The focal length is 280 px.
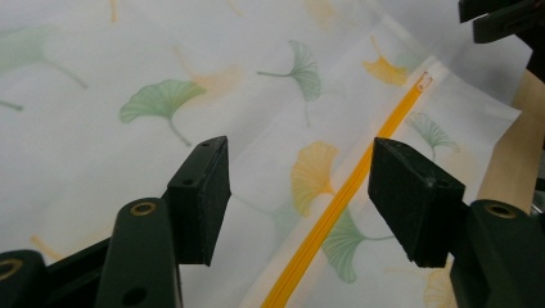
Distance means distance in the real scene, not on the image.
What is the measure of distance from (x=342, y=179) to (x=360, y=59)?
0.406 feet

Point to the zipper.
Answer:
(341,207)

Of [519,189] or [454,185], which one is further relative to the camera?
[519,189]

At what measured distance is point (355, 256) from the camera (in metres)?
0.181

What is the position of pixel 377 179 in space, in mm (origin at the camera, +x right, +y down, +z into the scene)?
(37, 9, 99)

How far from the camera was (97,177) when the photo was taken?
156mm

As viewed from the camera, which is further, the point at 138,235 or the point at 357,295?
the point at 357,295

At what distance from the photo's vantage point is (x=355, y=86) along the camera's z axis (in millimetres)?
242

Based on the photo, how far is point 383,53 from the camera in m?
0.271

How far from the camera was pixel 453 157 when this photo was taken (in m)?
0.243

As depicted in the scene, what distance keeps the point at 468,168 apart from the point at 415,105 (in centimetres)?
7.1

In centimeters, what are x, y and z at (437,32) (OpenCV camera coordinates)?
(18.7, -13.8, 31.4)

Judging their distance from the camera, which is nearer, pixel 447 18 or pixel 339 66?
pixel 339 66

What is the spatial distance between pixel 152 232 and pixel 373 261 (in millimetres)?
161

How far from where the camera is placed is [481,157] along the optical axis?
25.4cm

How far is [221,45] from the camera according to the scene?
21.8cm

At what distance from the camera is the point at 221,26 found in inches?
8.90

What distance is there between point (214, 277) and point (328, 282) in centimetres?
6.9
